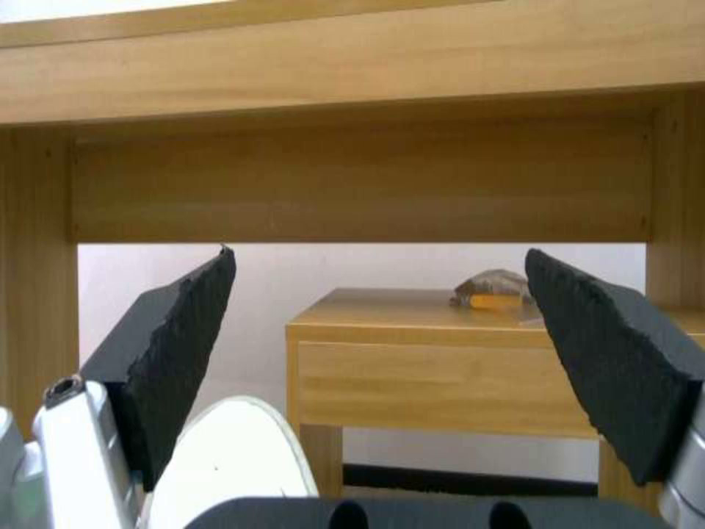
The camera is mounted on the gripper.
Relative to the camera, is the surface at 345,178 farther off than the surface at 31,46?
Yes.
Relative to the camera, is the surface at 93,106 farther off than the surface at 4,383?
No.
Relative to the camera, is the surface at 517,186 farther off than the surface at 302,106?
Yes.
